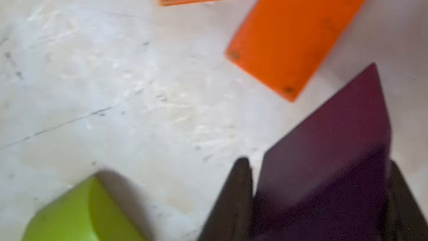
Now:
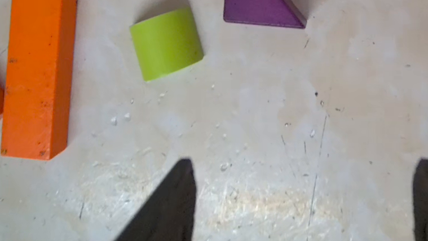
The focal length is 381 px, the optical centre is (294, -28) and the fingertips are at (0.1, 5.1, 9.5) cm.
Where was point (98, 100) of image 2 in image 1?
[371, 47]
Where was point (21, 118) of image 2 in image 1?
[284, 25]
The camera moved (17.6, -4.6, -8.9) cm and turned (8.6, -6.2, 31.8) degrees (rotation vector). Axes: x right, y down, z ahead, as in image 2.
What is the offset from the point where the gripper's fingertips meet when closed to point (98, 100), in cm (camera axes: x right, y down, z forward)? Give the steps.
In image 1: (371, 47)
Lens distortion: small
With the camera's turn undone = (371, 47) rotated by (-8.6, 6.2, -31.8) degrees = (463, 41)
Disparity in x = 463 - 98 = 365 px
Pixels from centre = 463 - 294 = 169 px
Depth = (focal length * move right - pixels from centre * move ahead) / disparity = (381 * 17.6 - 169 * (-8.9)) / 365 = (6705.6 - (-1504.1)) / 365 = 8209.7 / 365 = 22.5 cm
Right of the camera ~ -11.6 cm
Down from the camera ~ 7.1 cm
Offset = (right, down, depth) - fingertips = (-11.6, 7.1, 22.5) - (0.1, 5.1, 9.5) = (-11.7, 2.0, 13.0) cm
Would closing now pinch that exact spot? no
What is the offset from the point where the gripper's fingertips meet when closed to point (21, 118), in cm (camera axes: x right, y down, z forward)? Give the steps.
In image 1: (284, 25)
Lens distortion: small
With the camera's turn undone = (284, 25) rotated by (-8.6, 6.2, -31.8) degrees = (370, 68)
Disparity in x = 370 - 21 = 349 px
Pixels from centre = 370 - 294 = 76 px
Depth = (focal length * move right - pixels from centre * move ahead) / disparity = (381 * 17.6 - 76 * (-8.9)) / 349 = (6705.6 - (-676.4)) / 349 = 7382 / 349 = 21.2 cm
Right of the camera ~ -15.3 cm
Down from the camera ~ 7.6 cm
Offset = (right, down, depth) - fingertips = (-15.3, 7.6, 21.2) - (0.1, 5.1, 9.5) = (-15.4, 2.5, 11.7) cm
Would closing now pinch that exact spot? no
